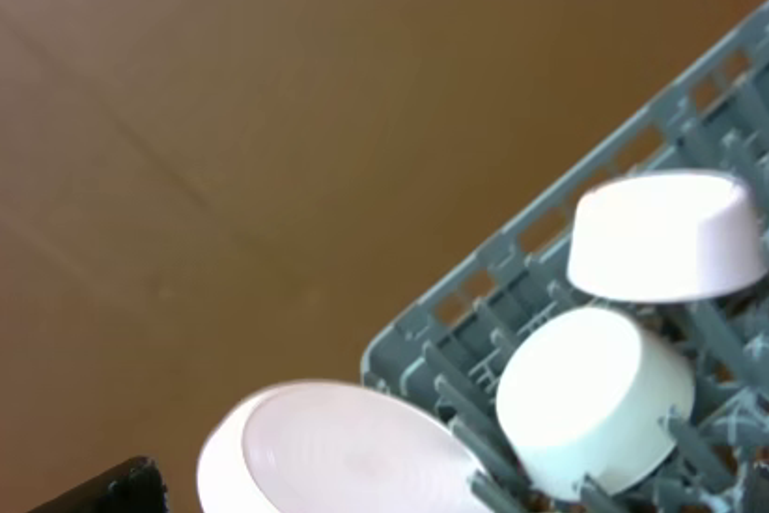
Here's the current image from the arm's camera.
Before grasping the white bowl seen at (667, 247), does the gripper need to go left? nope
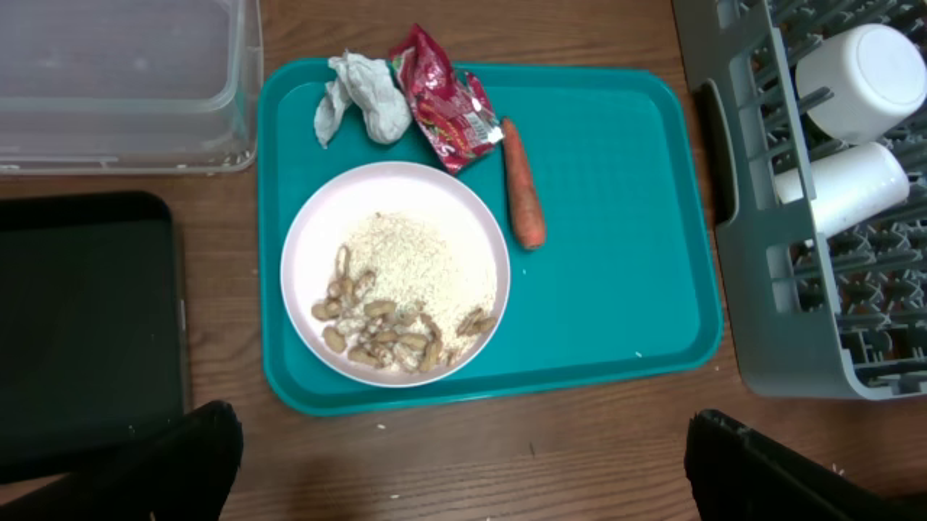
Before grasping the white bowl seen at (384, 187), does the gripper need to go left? yep
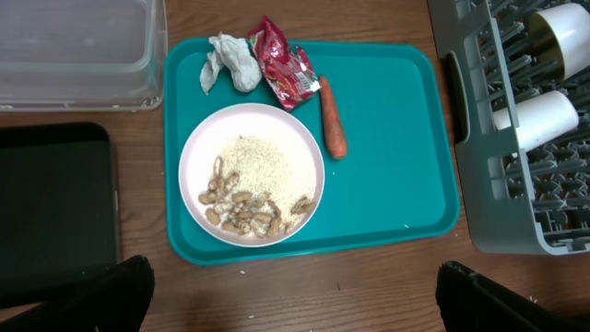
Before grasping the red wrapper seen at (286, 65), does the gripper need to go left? yep
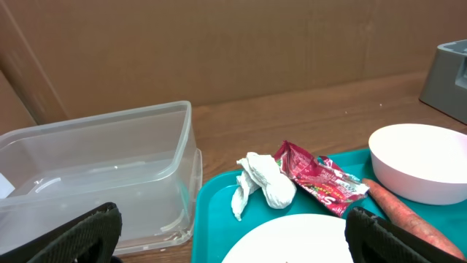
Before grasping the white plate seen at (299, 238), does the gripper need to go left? nope
